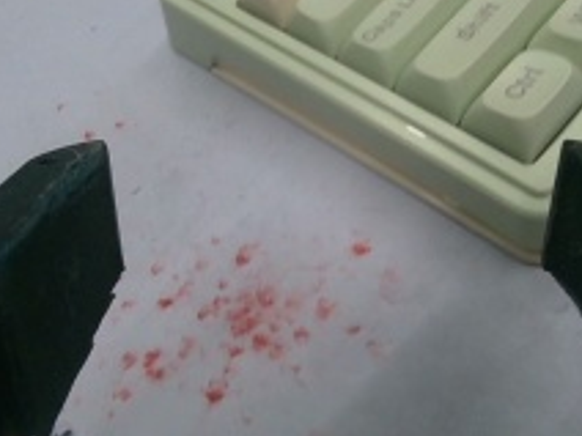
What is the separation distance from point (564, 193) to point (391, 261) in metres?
0.056

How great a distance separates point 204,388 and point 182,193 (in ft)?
0.198

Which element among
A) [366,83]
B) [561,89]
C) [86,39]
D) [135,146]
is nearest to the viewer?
[561,89]

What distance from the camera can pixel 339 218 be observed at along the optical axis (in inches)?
6.16

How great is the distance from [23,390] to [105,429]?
0.266ft

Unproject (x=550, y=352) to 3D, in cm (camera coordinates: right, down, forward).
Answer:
(5.4, 2.8, 12.3)

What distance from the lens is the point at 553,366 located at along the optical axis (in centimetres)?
12.2

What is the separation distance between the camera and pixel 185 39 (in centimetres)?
19.6

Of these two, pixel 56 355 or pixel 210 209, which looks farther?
pixel 210 209

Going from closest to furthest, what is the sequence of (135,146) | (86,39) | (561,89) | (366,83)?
(561,89) → (366,83) → (135,146) → (86,39)

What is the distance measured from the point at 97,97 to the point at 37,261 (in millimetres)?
150

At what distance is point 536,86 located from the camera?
0.122m

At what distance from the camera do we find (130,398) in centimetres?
15.1

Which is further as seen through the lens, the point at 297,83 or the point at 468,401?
the point at 297,83

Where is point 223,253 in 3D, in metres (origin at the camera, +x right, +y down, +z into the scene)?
(-0.018, 0.010, 0.163)

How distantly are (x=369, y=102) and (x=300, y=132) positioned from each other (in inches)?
1.47

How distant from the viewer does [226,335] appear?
0.151m

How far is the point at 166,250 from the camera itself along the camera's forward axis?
6.72 inches

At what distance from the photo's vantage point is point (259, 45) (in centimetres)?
16.1

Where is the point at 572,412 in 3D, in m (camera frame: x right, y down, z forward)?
(0.056, 0.039, 0.116)

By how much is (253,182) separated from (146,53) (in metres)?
0.080

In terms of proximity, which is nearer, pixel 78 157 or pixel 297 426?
pixel 78 157

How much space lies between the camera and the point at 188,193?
17.8 centimetres
